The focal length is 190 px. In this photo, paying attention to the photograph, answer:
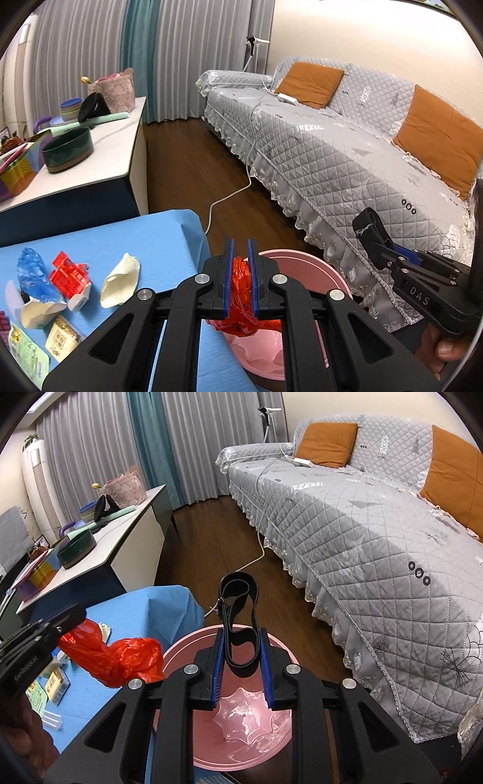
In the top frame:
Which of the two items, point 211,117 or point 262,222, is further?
point 211,117

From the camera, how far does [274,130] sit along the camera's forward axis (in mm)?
721

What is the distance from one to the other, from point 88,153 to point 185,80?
183.1 centimetres

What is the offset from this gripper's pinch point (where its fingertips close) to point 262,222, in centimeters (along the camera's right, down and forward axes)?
(9.2, 7.9, 68.2)

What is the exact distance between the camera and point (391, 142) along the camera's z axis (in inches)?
26.45

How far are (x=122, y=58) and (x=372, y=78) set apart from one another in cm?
218.3

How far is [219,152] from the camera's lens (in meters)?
1.325

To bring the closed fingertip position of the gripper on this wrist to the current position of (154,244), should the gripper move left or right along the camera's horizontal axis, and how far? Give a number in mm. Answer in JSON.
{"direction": "left", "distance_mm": 150}

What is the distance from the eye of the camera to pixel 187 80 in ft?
5.552

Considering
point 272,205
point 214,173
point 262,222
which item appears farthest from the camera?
point 214,173

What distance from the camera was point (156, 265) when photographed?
0.845 feet

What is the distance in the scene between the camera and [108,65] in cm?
116.4

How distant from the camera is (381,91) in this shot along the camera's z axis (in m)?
0.756

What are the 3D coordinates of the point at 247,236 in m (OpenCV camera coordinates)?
(0.023, 0.161, 0.738)

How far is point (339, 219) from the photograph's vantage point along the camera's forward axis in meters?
0.511

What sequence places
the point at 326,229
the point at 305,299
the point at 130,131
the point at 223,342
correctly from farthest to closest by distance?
the point at 326,229
the point at 130,131
the point at 223,342
the point at 305,299

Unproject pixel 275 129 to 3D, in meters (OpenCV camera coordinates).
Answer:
(0.135, -0.272, 0.716)

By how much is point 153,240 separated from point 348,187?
1.631 ft

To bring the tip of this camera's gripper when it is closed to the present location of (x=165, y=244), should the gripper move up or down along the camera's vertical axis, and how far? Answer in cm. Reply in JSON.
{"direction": "down", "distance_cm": 4.7}

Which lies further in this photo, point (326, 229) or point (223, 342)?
point (326, 229)

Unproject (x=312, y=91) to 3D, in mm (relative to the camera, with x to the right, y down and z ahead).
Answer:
(497, -741, 1091)

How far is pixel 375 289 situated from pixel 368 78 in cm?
120.0

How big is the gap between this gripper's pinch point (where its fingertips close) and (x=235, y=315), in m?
0.051

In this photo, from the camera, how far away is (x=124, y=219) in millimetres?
321

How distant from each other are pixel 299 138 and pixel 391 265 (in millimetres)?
557

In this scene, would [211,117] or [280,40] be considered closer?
[211,117]

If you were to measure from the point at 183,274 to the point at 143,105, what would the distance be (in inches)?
35.21
